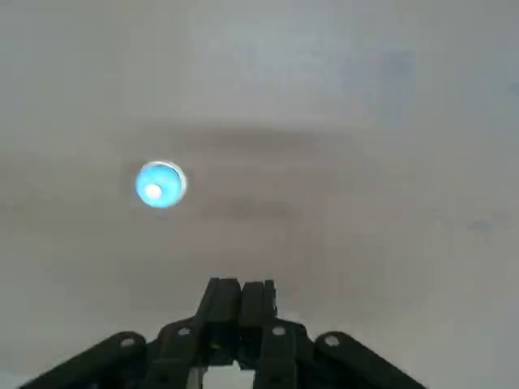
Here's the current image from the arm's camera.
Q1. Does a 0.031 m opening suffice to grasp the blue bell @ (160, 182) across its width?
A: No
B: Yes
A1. A

